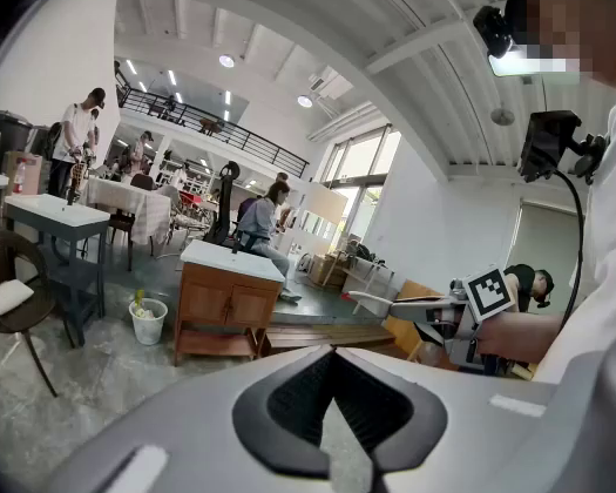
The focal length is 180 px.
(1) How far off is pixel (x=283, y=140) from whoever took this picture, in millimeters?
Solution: 6503 millimeters
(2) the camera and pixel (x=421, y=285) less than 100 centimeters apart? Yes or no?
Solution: No
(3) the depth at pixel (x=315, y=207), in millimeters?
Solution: 4008 millimeters
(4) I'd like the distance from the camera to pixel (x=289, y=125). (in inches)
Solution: 251.0 inches
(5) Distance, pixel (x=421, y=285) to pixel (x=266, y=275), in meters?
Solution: 2.202 meters
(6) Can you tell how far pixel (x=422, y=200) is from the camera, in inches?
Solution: 102.0 inches
